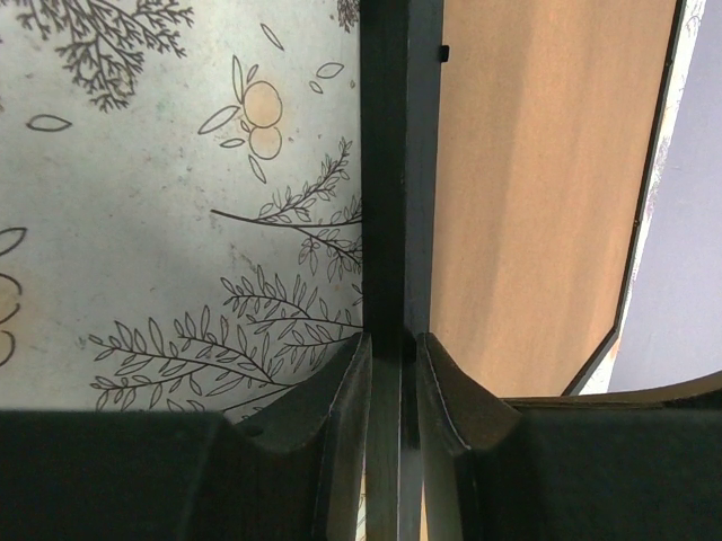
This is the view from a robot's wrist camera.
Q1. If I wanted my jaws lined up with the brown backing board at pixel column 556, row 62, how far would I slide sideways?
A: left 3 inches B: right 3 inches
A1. B

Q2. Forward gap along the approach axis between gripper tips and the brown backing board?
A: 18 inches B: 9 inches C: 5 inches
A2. C

